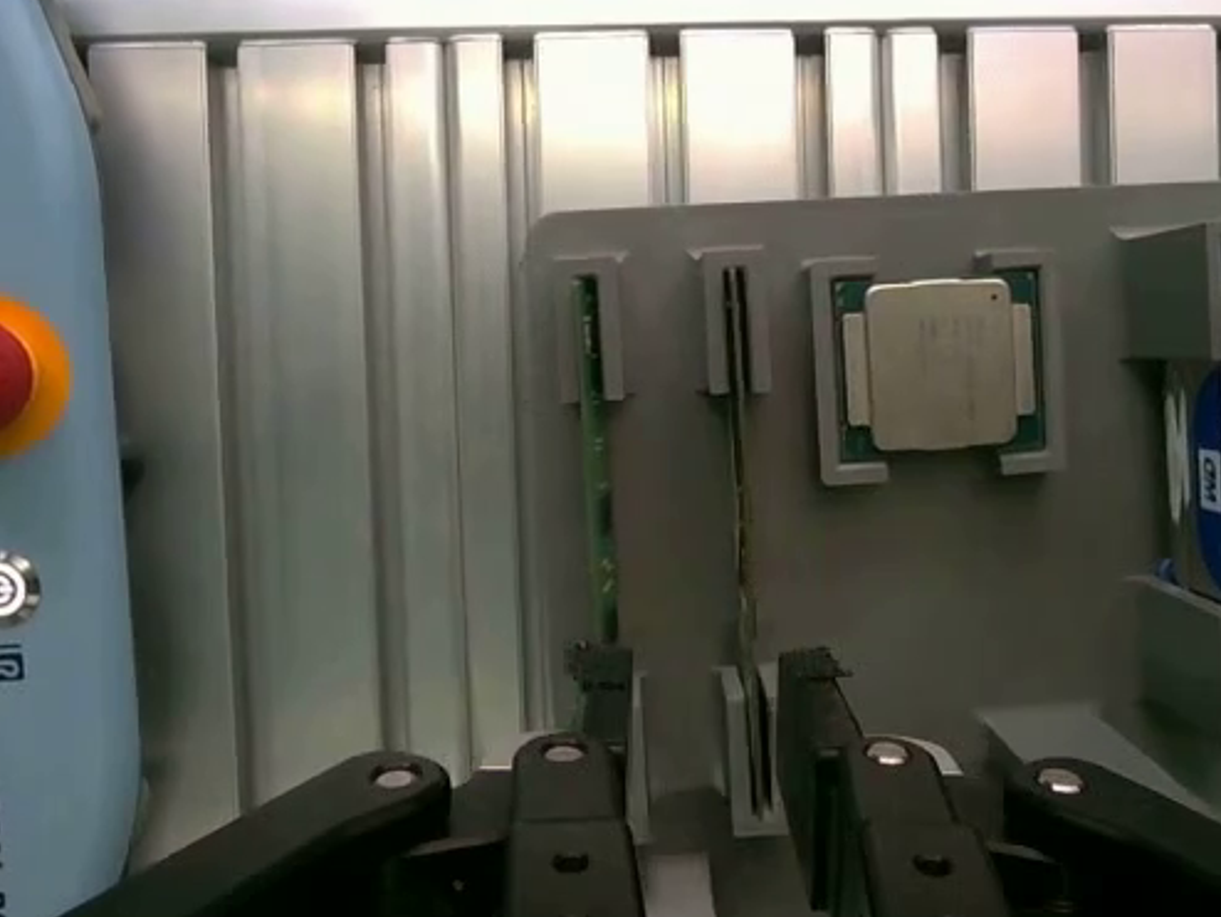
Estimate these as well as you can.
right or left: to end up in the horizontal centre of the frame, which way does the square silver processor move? Left.
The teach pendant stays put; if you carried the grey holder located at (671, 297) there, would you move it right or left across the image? Left.
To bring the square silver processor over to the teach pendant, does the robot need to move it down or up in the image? Down.
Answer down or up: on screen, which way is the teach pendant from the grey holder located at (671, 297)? Down.
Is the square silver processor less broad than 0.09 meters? Yes.
